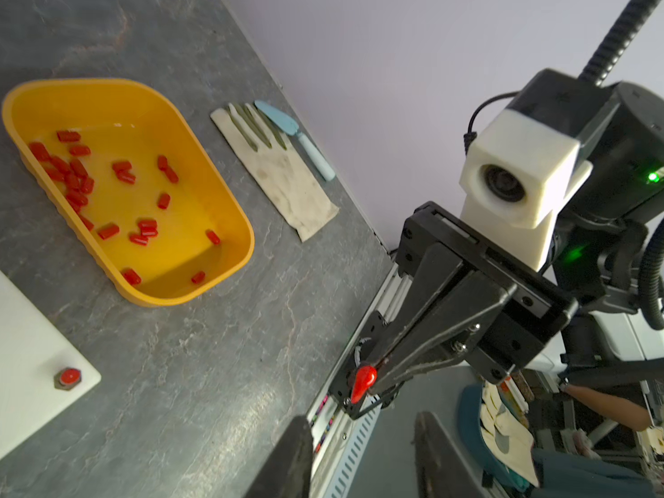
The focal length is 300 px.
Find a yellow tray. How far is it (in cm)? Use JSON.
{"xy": [126, 119], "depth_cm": 38.9}
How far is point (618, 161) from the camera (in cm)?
15.0
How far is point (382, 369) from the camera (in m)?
0.14
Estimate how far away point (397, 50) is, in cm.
56.5
